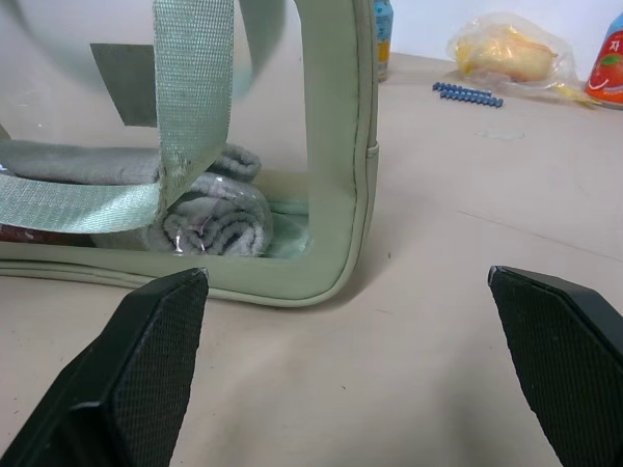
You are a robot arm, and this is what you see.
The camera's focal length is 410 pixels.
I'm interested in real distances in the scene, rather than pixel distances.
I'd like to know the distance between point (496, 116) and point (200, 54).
35.4 cm
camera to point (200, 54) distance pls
12.9 cm
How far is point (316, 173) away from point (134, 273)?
10.6 cm
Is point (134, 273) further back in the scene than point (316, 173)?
Yes
